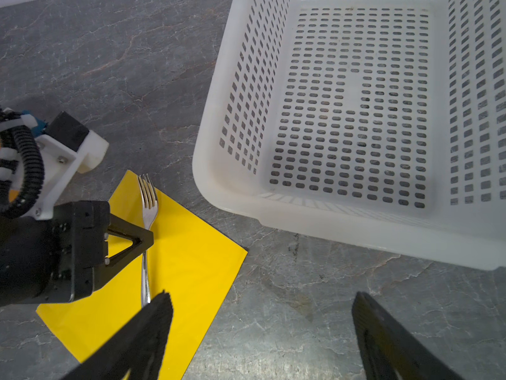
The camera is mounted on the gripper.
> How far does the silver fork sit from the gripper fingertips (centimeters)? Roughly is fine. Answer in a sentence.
The fingertips are 25 centimetres from the silver fork.
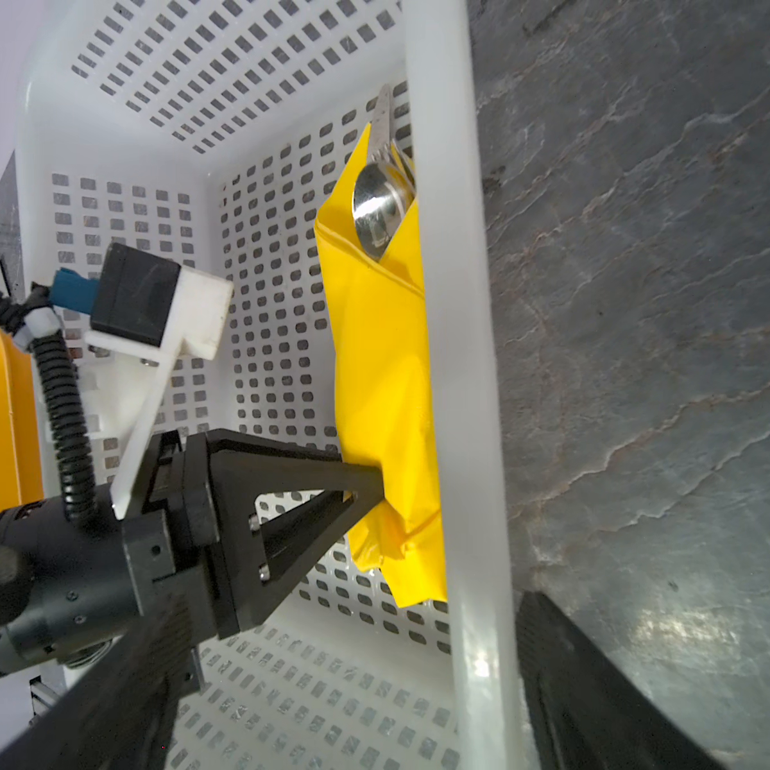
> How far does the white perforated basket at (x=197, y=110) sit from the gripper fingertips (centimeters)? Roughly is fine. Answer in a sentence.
The fingertips are 26 centimetres from the white perforated basket.
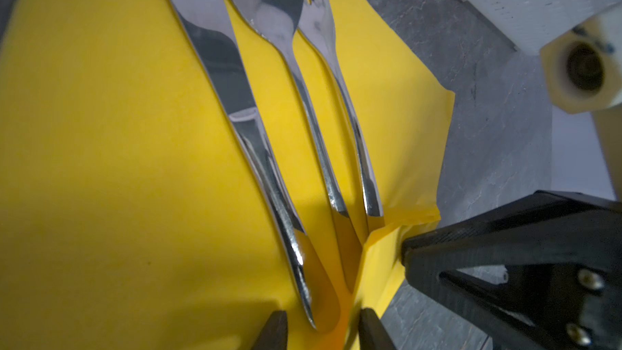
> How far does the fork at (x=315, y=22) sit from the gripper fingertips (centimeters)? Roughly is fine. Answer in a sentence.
The fingertips are 12 centimetres from the fork at (x=315, y=22).
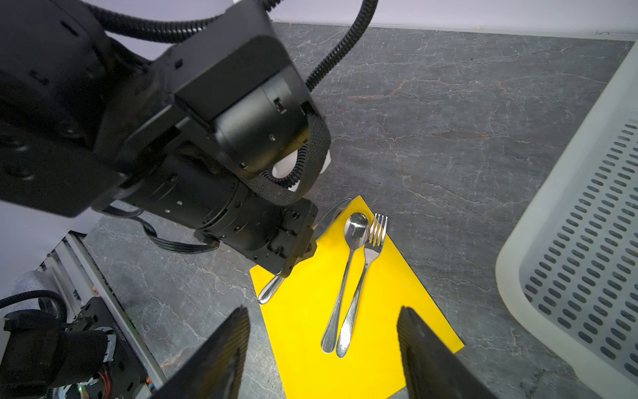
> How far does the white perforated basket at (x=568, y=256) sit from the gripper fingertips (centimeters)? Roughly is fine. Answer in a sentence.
The fingertips are 29 centimetres from the white perforated basket.
